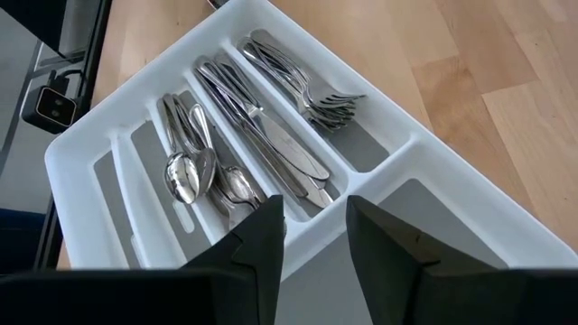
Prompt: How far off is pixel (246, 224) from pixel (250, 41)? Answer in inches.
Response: A straight line from pixel (250, 41) to pixel (246, 224) would be 12.6 in long.

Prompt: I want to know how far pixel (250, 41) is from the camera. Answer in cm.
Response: The estimated depth of pixel (250, 41) from the camera is 35.3 cm.

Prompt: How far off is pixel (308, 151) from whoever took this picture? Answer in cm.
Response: In camera coordinates, pixel (308, 151) has a depth of 28.7 cm.

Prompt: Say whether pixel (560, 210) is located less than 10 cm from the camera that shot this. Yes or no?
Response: no

